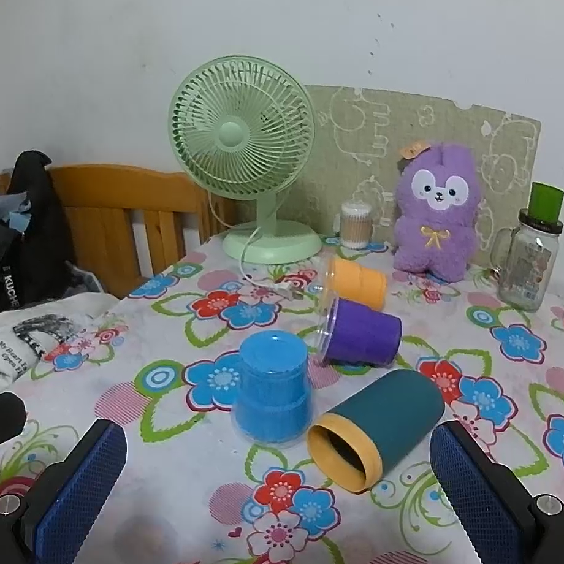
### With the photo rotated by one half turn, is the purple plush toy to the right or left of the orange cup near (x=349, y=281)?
Left

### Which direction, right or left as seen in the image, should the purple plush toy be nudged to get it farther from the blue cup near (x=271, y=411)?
Right

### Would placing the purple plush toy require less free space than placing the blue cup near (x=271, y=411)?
No

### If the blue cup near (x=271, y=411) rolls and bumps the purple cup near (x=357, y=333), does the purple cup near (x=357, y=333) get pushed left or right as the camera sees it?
Right

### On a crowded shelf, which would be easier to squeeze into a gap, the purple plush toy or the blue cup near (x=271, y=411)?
The blue cup

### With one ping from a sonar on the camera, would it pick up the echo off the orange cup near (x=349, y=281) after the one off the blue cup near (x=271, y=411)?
Yes

